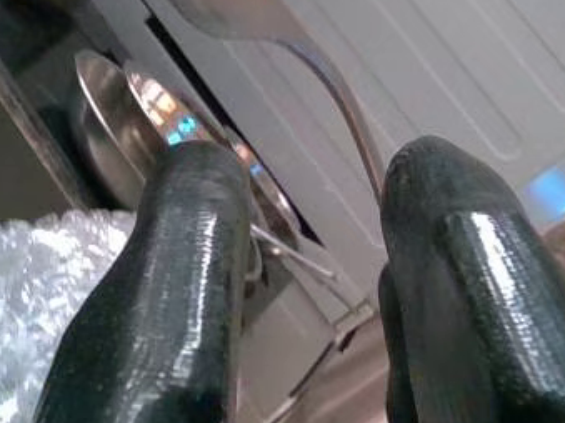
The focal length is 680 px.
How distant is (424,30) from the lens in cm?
75.3

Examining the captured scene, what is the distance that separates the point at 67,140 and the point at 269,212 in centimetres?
27.2

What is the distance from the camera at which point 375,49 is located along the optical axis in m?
0.753

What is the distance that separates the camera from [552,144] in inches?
30.02

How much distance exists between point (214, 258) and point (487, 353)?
0.029 meters

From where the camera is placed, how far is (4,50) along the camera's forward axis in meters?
0.387

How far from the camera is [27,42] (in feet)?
1.415

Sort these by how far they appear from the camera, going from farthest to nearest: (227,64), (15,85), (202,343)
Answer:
(227,64) → (15,85) → (202,343)

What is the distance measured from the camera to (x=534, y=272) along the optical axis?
6.6 centimetres

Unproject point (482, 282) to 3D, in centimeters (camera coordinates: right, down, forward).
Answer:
(1.9, 0.7, 6.6)

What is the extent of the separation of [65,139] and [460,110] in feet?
1.658

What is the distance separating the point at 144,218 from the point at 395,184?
0.122ft

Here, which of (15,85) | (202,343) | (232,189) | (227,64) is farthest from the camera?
(227,64)

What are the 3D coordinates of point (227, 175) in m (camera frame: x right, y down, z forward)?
(-0.007, -0.005, 0.089)

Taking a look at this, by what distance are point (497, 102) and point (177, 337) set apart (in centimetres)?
75.6

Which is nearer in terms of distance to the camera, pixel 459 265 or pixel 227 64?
pixel 459 265

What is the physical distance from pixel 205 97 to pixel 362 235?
239 mm

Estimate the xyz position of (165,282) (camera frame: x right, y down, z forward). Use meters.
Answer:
(-0.011, 0.007, 0.066)

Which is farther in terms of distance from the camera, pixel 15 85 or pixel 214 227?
pixel 15 85

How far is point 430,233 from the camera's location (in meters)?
0.076

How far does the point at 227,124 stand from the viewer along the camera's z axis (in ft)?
2.489

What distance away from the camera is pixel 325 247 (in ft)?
2.516

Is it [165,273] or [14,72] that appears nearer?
[165,273]
